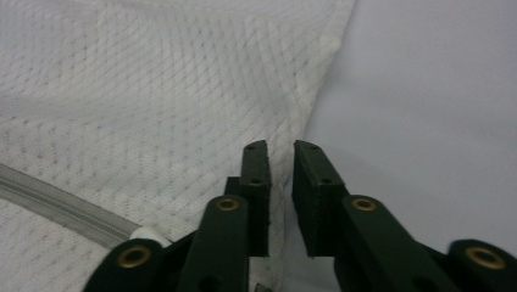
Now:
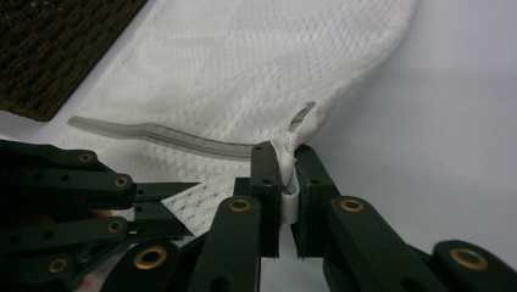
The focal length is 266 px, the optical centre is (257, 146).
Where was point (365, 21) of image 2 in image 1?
[279, 58]
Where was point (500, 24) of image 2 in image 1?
[402, 112]
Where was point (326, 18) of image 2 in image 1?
[237, 37]
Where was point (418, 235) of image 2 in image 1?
out of view
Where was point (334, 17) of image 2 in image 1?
[247, 39]
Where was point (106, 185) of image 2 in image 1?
out of view
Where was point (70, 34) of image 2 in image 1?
out of view
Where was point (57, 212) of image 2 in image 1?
out of view
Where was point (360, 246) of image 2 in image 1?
on the gripper
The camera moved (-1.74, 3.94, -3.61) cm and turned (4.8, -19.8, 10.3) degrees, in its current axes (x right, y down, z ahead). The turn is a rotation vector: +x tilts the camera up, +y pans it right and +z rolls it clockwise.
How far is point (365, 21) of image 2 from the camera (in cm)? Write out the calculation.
Match in image 1: (279, 58)
Lens distortion: small
With the camera's turn undone = (279, 58) rotated by (-4.8, 19.8, -10.3) degrees = (360, 65)
Disparity in y = 65 - 21 = 44 px
Pixels from centre = 65 - 146 = -81 px
Depth = (focal length * move down - pixels from centre * move ahead) / disparity = (266 * 3.94 - (-81) * (-3.61)) / 44 = (1048.04 - 292.41) / 44 = 755.63 / 44 = 17.2 cm
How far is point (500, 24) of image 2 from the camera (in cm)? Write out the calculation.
Match in image 1: (402, 112)
Lens distortion: small
With the camera's turn undone = (402, 112) rotated by (-4.8, 19.8, -10.3) degrees = (542, 85)
Disparity in y = 85 - 24 = 61 px
Pixels from centre = 85 - 146 = -61 px
Depth = (focal length * move down - pixels from centre * move ahead) / disparity = (266 * 3.94 - (-61) * (-3.61)) / 61 = (1048.04 - 220.21) / 61 = 827.83 / 61 = 13.6 cm
